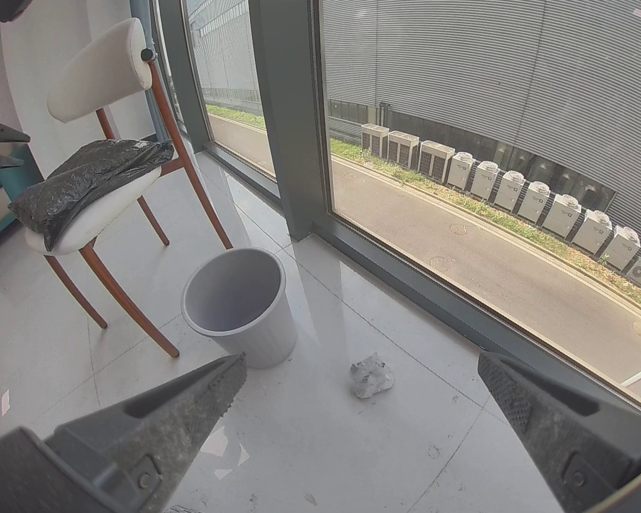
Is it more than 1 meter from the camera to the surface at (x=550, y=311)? No.
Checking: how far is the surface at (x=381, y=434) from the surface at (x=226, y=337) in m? Around 0.383 meters.
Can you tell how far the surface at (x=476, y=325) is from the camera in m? Around 0.543 meters.
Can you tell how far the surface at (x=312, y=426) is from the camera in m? Around 0.500 meters.
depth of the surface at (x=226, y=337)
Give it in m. Around 0.435 meters.
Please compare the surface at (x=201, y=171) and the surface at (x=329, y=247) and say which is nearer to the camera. The surface at (x=329, y=247).
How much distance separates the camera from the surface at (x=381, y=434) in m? Around 0.464 meters.
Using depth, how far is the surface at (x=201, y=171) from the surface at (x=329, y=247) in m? Around 1.178 meters.
